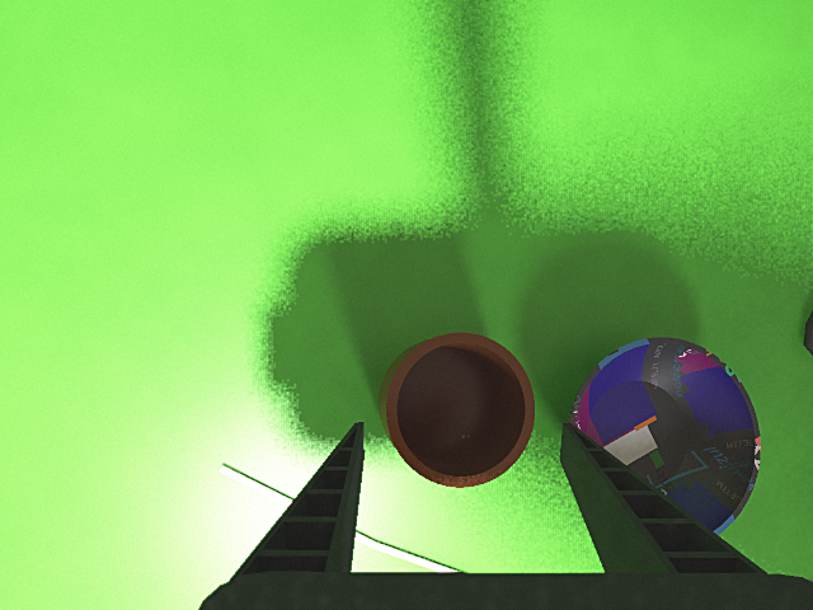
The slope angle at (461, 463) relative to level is 87°.
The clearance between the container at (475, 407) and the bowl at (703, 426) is 1.9 centimeters.
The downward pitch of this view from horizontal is 79°.
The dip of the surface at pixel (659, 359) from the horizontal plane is 51°.
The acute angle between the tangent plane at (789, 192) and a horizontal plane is 0°.
